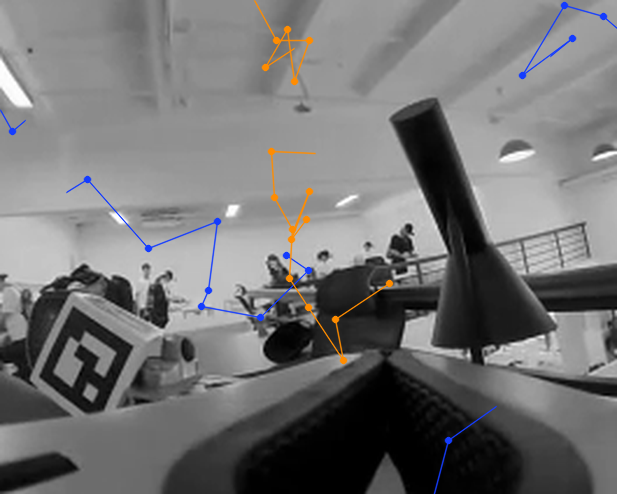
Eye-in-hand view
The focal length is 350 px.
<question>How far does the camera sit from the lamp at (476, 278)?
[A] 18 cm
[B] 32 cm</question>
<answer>B</answer>
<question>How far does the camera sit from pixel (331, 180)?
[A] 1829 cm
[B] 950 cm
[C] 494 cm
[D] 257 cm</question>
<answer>C</answer>
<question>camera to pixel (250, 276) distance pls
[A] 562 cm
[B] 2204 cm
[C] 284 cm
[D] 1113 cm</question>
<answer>A</answer>
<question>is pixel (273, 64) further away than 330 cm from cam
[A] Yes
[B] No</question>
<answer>A</answer>
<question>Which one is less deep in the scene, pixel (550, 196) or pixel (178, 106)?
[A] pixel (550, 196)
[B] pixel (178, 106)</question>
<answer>B</answer>
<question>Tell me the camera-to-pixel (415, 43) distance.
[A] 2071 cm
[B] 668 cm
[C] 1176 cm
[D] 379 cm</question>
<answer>D</answer>
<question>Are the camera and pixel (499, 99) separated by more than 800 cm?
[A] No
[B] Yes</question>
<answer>A</answer>
